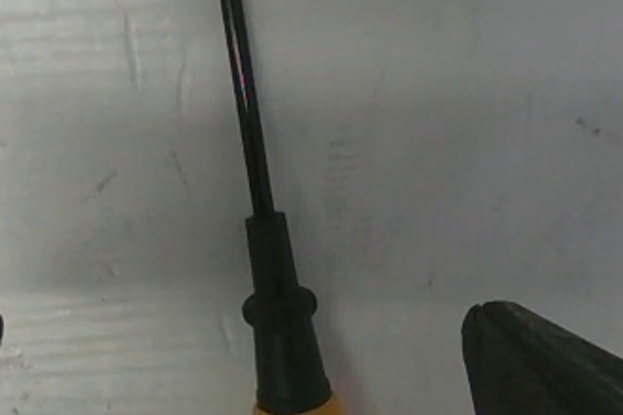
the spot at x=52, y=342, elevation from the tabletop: 0.0 centimetres
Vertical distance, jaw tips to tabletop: 3.3 centimetres
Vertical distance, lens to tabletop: 17.3 centimetres
